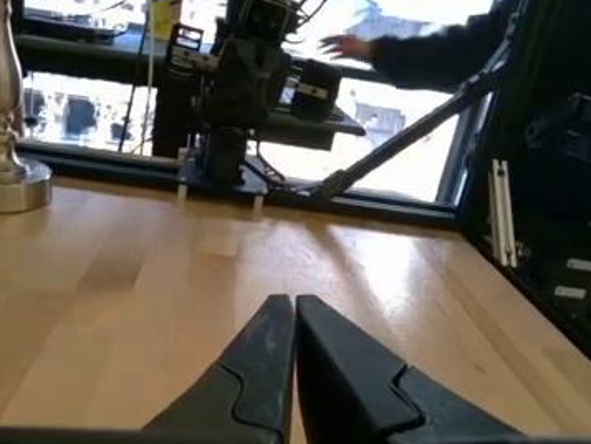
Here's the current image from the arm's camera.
<question>From where this photo was taken, how far away is point (x=211, y=292)? Reply in plain English.</question>
<answer>Close to 49.2 centimetres.</answer>
<question>What is the depth value of point (x=515, y=33)? Reply in plain English.</question>
<answer>I'd estimate 72.4 centimetres.</answer>
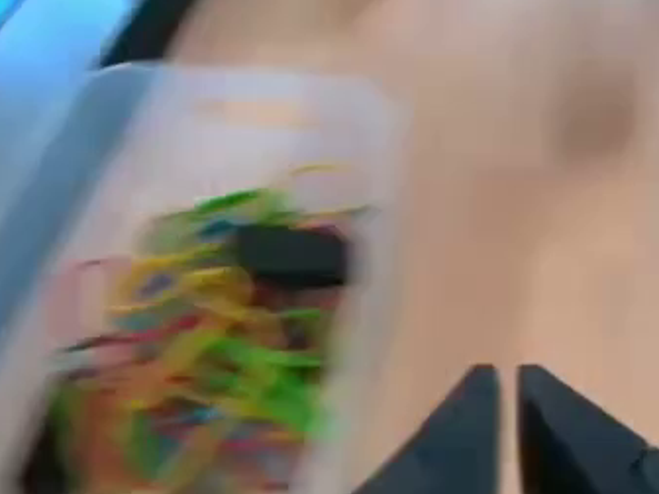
<question>From where this photo was taken, how far away is point (x=487, y=146)? Reply in plain English.</question>
<answer>Close to 33.2 centimetres.</answer>
<question>What is the depth value of point (x=626, y=306)? Reply in plain English.</question>
<answer>I'd estimate 26.8 centimetres.</answer>
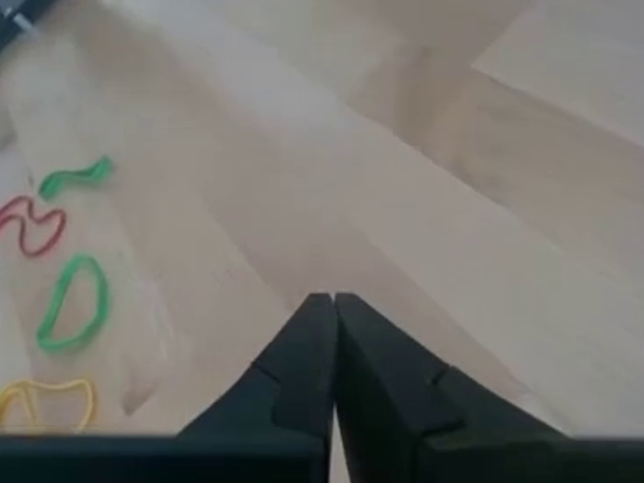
<question>From where this photo was taken, how far away is point (x=144, y=34)? Reply in plain English.</question>
<answer>Close to 46.4 centimetres.</answer>
<question>What is the depth value of point (x=20, y=341)? Reply in plain English.</question>
<answer>I'd estimate 33.9 centimetres.</answer>
